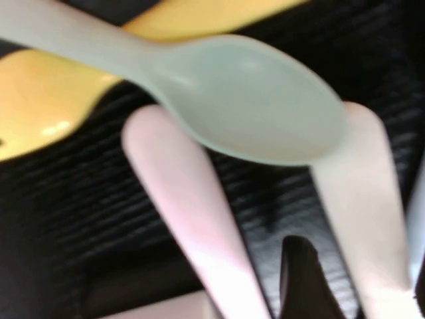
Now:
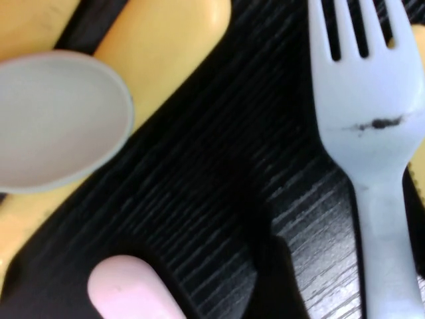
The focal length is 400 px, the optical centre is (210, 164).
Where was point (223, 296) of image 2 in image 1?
on the gripper
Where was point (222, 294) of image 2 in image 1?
on the gripper
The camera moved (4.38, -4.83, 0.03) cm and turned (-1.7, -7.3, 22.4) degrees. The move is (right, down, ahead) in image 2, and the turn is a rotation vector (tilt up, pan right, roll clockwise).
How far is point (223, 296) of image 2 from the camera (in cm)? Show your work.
In image 1: it moves with the camera, so can't triangulate
Depth by eye ≈ 7.9 cm
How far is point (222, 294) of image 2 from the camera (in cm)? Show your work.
In image 1: it moves with the camera, so can't triangulate
Depth by eye ≈ 8.0 cm
